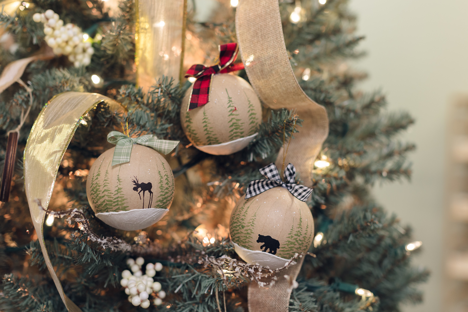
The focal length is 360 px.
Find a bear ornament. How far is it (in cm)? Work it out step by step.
Position in the image: (272, 219)
Edges: (259, 264), (289, 164)
Size in the image = sqrt((289 - 259)**2 + (264 - 164)**2) = 104 px
Physical size ~ 11.9 cm
Distance from the camera = focal length * physical size / size in the image = 360 * 11.9 / 104 = 41.2 cm
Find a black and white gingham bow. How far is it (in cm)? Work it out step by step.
Position in the image: (278, 182)
Edges: (250, 181), (311, 189)
Size in the image = sqrt((311 - 250)**2 + (189 - 181)**2) = 62 px
Physical size ~ 7.4 cm
Distance from the camera = focal length * physical size / size in the image = 360 * 7.4 / 62 = 43.0 cm
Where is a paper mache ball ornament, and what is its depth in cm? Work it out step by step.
Position in the image: (220, 107)
Edges: (220, 46), (220, 154)
Size in the image = 154 - 46 = 108 px
Physical size ~ 13.1 cm
Distance from the camera = focal length * physical size / size in the image = 360 * 13.1 / 108 = 43.7 cm
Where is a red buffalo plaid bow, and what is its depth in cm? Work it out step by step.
Position in the image: (208, 73)
Edges: (187, 110), (237, 43)
Size in the image = sqrt((237 - 187)**2 + (110 - 43)**2) = 84 px
Physical size ~ 10.4 cm
Distance from the camera = focal length * physical size / size in the image = 360 * 10.4 / 84 = 44.6 cm
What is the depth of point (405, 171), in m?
0.62
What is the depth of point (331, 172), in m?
0.55
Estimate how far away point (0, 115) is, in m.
0.48
